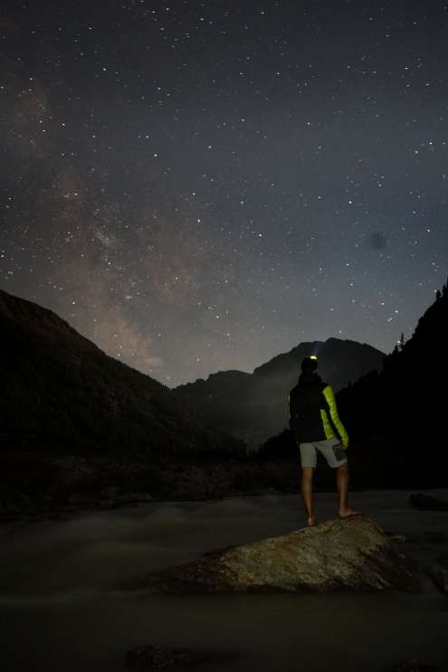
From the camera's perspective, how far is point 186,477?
18547 mm

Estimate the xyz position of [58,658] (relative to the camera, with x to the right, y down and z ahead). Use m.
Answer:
(-1.21, 2.36, 3.59)

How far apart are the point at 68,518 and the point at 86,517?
1.19 ft

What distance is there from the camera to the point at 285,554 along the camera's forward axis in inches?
213

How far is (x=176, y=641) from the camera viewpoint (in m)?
3.82

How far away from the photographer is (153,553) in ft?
23.1

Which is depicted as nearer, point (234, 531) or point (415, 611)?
point (415, 611)

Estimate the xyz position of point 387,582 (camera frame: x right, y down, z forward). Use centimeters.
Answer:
(169, 254, 506)

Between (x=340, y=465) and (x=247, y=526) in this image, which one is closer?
(x=340, y=465)

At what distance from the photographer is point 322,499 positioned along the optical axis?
14.2 m

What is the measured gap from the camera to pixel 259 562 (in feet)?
17.5

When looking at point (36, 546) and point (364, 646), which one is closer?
point (364, 646)

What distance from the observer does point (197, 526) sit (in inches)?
366

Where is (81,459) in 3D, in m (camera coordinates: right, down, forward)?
(-5.49, 4.76, 18.95)

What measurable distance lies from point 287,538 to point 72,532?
4580 millimetres

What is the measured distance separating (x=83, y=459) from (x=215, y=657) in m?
16.5

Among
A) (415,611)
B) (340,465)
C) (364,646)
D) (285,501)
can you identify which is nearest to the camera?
(364,646)

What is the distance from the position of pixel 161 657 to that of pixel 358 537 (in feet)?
9.96

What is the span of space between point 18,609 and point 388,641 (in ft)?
11.4

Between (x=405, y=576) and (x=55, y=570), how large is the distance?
4.29 meters

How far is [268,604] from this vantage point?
181 inches

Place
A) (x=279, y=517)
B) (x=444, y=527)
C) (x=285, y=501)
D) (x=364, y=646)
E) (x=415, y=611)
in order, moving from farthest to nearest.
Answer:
(x=285, y=501)
(x=279, y=517)
(x=444, y=527)
(x=415, y=611)
(x=364, y=646)

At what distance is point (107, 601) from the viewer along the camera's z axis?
16.0 feet
